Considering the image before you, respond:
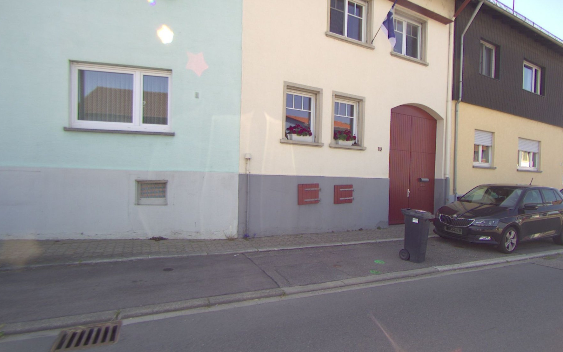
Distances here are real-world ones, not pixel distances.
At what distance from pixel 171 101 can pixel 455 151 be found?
9612 mm

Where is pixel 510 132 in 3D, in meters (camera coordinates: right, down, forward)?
(9.59, -1.75, 13.05)

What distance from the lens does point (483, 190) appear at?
28.8ft

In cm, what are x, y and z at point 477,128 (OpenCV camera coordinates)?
(747, -172, 1188)

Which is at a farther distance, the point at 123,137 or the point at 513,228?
the point at 513,228

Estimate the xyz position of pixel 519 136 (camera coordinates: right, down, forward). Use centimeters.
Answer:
(1041, -167, 1366)

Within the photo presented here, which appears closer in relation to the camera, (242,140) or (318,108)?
(242,140)

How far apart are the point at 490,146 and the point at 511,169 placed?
194cm

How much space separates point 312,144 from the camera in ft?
26.4

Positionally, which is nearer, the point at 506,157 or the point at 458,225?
the point at 458,225

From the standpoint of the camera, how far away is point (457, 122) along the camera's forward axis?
36.3 ft

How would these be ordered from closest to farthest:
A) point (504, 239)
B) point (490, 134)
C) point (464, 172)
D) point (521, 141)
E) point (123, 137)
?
1. point (123, 137)
2. point (504, 239)
3. point (464, 172)
4. point (490, 134)
5. point (521, 141)

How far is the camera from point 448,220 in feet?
23.8

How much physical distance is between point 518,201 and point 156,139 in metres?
8.19

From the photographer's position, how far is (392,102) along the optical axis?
9.79 m

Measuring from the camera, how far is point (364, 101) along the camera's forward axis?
351 inches

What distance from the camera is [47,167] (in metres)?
6.20

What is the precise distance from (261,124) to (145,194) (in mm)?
2960

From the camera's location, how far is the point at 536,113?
14.0 meters

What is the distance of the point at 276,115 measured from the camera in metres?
7.48

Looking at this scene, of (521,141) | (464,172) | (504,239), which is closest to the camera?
(504,239)

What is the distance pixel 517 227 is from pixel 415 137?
416cm

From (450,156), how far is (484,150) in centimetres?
285
